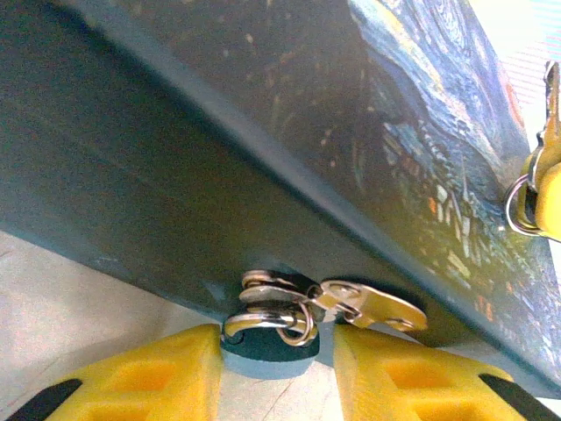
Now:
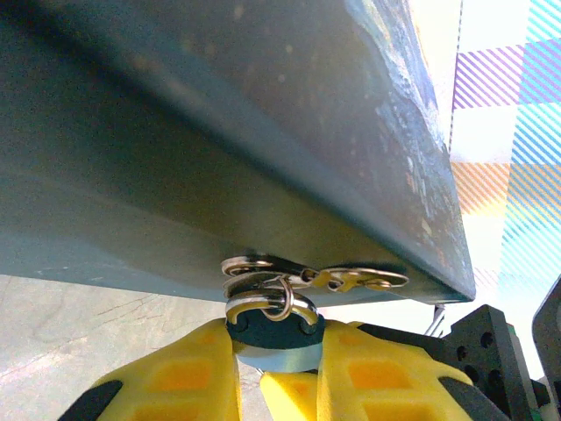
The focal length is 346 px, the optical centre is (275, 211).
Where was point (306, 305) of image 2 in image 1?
moved
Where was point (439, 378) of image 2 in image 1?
on the gripper
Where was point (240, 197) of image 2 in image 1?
moved
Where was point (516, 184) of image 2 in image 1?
out of view
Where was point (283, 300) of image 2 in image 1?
moved
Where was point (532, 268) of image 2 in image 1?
out of view
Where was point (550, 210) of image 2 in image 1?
out of view
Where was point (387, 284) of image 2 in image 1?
on the gripper
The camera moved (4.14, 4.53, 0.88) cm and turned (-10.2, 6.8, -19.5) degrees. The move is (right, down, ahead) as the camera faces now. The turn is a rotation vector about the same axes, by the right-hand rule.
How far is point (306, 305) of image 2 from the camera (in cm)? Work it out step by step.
In image 1: it moved, so can't triangulate
Estimated depth ≈ 8.1 cm
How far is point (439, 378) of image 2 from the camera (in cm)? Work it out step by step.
In image 1: it moves with the camera, so can't triangulate
Estimated depth ≈ 6.2 cm
